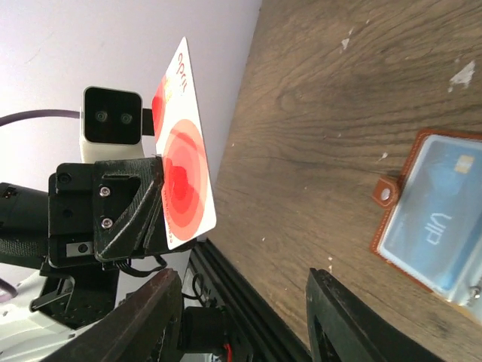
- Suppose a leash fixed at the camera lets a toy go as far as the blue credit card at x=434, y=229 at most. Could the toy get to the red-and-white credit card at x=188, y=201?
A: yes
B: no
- A: yes
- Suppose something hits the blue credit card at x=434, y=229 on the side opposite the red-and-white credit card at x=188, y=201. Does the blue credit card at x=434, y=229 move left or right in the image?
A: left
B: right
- A: left
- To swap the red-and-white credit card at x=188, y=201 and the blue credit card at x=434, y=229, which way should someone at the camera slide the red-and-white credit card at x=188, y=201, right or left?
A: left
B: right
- B: right
